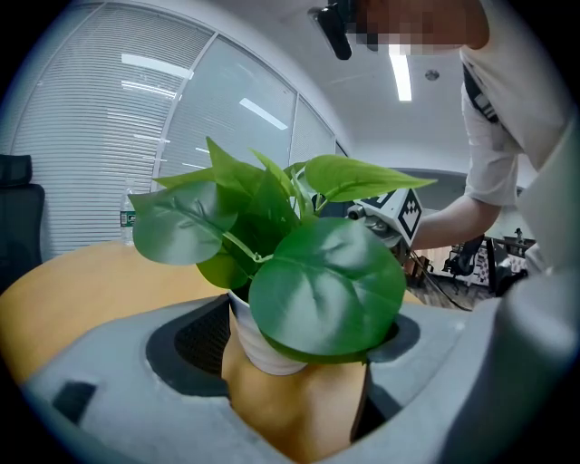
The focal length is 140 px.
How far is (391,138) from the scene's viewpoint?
2.27 meters

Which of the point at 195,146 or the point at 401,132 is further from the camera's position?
the point at 401,132

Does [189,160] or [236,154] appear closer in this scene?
[189,160]

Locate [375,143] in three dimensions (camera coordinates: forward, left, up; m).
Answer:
(2.659, -2.005, 2.060)

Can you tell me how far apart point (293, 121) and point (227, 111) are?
2.690 feet

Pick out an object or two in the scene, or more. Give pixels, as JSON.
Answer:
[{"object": "small white ribbed flower pot", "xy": [257, 349]}]

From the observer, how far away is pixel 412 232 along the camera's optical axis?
0.15 m

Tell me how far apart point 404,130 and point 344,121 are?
129.8 centimetres

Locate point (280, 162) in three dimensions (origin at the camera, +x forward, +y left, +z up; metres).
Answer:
(1.291, 0.113, 0.673)

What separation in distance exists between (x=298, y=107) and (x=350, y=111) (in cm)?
169.0

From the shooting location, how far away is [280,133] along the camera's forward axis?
1.23 meters

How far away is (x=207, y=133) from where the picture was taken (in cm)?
72.8

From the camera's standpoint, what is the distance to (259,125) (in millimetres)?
1021

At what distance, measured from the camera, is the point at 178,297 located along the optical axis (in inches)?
7.13

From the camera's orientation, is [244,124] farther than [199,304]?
Yes

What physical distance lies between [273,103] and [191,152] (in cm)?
97.1

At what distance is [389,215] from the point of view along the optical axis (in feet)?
0.47

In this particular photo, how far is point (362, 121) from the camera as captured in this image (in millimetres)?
2322
